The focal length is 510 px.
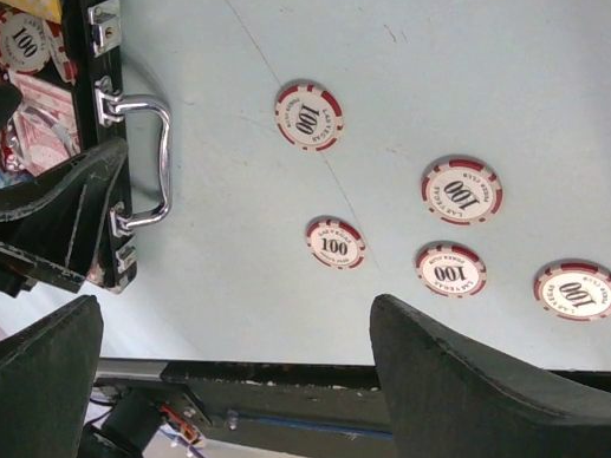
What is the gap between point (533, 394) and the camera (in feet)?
0.26

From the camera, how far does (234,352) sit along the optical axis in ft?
1.59

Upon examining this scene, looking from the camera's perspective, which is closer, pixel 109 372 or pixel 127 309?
pixel 127 309

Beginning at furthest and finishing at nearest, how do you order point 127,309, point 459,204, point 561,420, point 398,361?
point 127,309, point 459,204, point 398,361, point 561,420

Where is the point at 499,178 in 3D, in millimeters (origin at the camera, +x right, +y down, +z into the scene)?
(96, -25, 272)

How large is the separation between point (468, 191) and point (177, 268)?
0.26 meters

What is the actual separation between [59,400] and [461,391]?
0.274 feet

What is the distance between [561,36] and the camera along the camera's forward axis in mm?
223

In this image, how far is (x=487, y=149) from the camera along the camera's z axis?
0.27 m

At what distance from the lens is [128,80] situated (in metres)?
0.33

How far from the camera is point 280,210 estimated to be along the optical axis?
13.61 inches

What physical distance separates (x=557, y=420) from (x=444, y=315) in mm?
290

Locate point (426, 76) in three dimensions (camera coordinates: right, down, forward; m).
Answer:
(0.056, -0.073, 0.253)

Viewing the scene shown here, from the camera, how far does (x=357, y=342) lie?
1.311 ft

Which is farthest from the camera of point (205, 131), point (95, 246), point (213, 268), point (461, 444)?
point (213, 268)

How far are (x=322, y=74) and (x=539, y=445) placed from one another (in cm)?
23.2

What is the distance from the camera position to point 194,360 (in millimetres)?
547

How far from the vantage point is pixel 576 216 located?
0.27 m

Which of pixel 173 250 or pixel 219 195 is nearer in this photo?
pixel 219 195

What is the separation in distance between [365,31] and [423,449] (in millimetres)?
199

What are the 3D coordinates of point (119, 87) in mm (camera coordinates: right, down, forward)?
(-120, -91, 317)

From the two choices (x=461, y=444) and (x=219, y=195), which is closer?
(x=461, y=444)

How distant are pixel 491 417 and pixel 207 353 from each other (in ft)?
1.50
